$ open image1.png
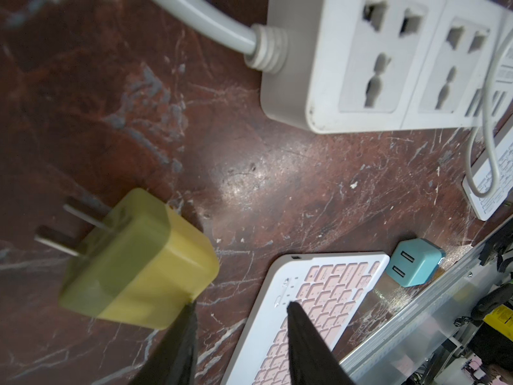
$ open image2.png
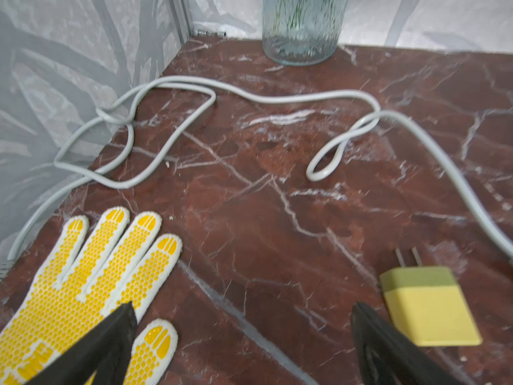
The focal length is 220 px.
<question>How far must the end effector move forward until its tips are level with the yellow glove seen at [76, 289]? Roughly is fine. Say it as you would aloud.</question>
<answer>seven centimetres</answer>
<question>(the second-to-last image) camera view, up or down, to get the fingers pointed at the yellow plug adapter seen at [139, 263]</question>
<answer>up</answer>
